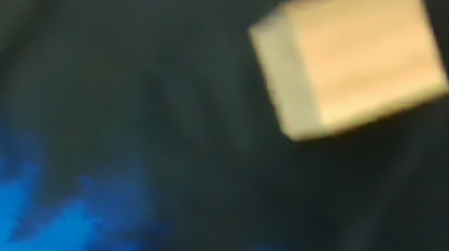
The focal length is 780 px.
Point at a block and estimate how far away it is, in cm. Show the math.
Position in the image: (347, 45)
Endpoints: (267, 83), (431, 26)
Span in the image = sqrt((431 - 267)**2 + (83 - 26)**2) = 174 px
True span ~ 8.2 cm
Depth = focal length * true span / span in the image = 780 * 8.2 / 174 = 36.8 cm
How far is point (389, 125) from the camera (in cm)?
42.1
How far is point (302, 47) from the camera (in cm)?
35.2
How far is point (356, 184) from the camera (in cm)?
42.0
